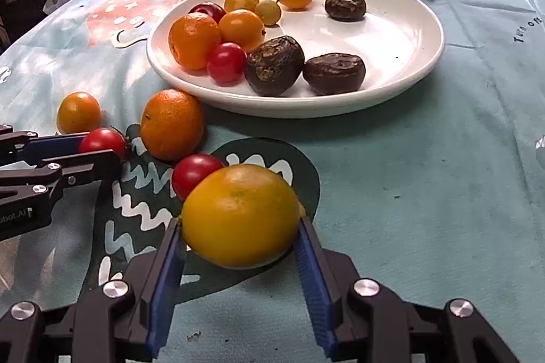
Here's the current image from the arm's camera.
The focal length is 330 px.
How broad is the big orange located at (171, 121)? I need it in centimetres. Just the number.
4.0
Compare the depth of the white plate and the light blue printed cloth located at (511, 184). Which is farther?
white plate
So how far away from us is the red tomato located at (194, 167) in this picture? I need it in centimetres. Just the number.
17.2
